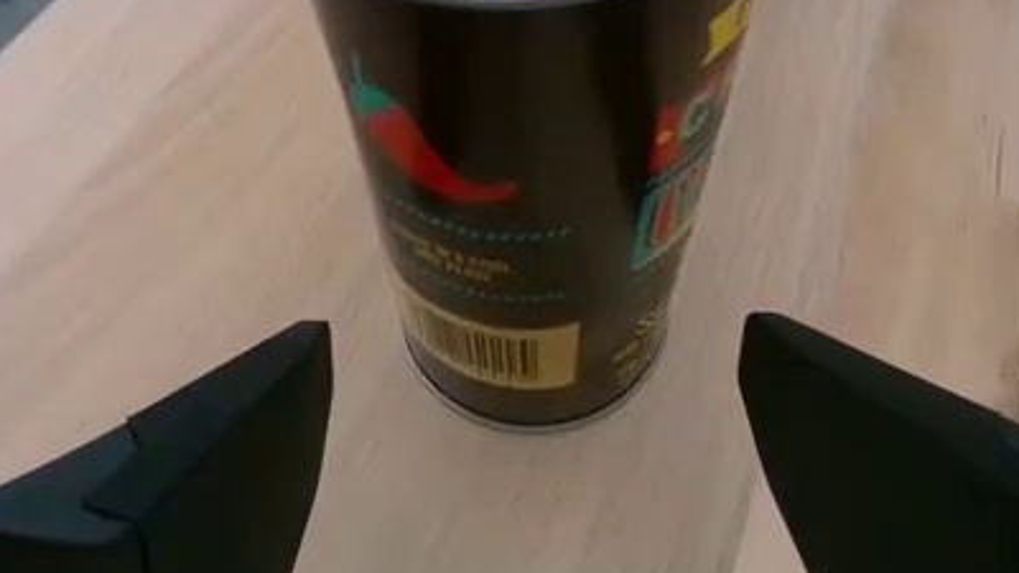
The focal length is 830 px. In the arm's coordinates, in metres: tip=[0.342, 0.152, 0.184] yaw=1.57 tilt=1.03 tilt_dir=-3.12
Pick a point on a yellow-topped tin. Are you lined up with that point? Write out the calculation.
Yellow-topped tin: pixel (531, 52)
Going straight down, the gripper lands at: (542, 481)
Gap right in the picture ≈ -0.002 m
Gap up in the picture ≈ 0.006 m
Picture right, in the arm's axes = (cos(yaw), sin(yaw)) = (cos(1.57), sin(1.57)) = (0.001, 1.000)
Picture up, in the arm's axes = (-sin(yaw), cos(yaw)) = (-1.000, 0.001)
Move = gap right × picture right + gap up × picture up = -0.002 × (0.001, 1.000) + 0.006 × (-1.000, 0.001) = (-0.006, -0.002) m
Target = tip + move = (0.342, 0.152) + (-0.006, -0.002) = (0.336, 0.150) m
Length of the move = √((-0.006)² + (-0.002)²) = 0.006 m
Lined up (within 0.02 m)? 0.006 < 0.02, so yes
